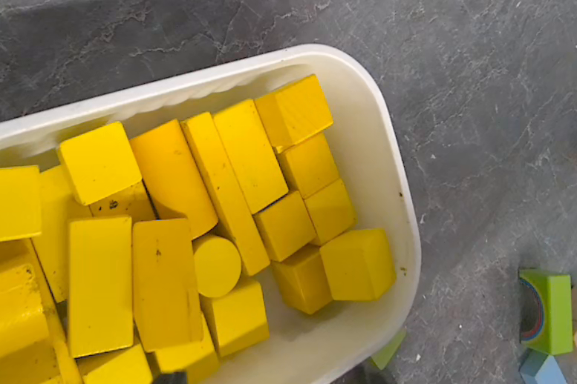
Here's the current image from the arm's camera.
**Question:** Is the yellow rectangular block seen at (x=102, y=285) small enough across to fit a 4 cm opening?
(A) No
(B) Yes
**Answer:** B

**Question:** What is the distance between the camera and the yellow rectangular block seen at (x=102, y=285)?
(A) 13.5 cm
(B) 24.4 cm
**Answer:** B

